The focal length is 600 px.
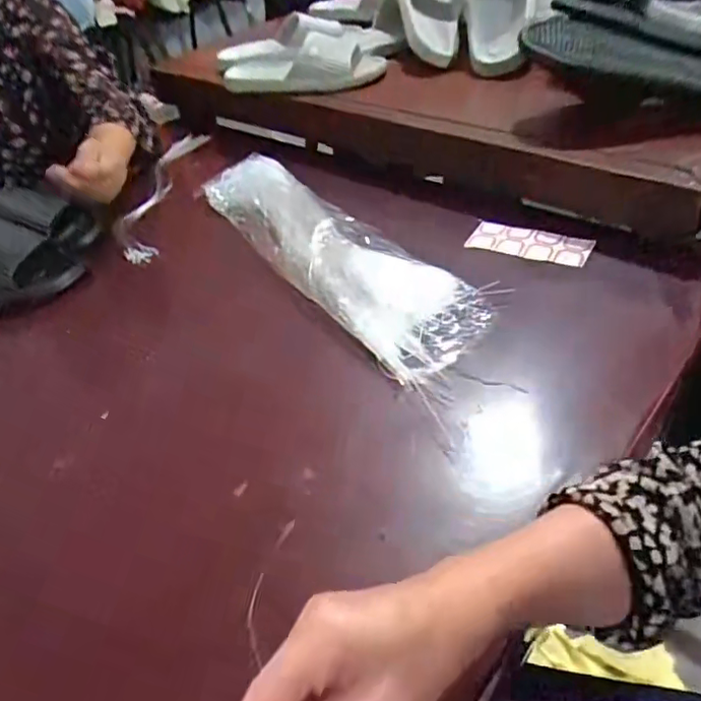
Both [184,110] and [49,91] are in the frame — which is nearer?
[49,91]

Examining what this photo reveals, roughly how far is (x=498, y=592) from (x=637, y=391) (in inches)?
15.24

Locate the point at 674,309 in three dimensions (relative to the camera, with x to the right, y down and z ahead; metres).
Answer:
(0.315, -0.040, 0.586)

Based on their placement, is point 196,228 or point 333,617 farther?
point 196,228

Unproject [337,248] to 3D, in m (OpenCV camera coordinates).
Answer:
(-0.014, -0.116, 0.685)

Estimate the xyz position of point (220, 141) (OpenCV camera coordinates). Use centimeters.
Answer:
(-25.0, -40.3, 116.5)

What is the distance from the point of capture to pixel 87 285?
75.9 centimetres

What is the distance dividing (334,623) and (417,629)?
0.123 feet

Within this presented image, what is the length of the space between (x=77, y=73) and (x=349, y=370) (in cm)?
71.1

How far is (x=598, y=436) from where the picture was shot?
25.09 inches

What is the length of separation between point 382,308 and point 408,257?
9.6cm

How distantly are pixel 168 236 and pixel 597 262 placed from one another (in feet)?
1.717

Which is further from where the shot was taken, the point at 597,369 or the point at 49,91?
the point at 49,91

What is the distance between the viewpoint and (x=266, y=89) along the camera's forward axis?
937 millimetres

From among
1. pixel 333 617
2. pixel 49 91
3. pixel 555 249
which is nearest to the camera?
pixel 333 617

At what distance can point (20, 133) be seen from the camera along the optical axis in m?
1.019

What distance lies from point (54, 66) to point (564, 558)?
1.038 metres

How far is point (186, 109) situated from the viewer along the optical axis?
1.131 metres

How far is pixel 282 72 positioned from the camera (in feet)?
2.931

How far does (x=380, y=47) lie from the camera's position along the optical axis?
3.394ft

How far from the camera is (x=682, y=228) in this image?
27.20 inches

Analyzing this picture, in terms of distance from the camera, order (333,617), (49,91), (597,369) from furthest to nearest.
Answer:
(49,91)
(597,369)
(333,617)

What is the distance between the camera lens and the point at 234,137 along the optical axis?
1110 mm
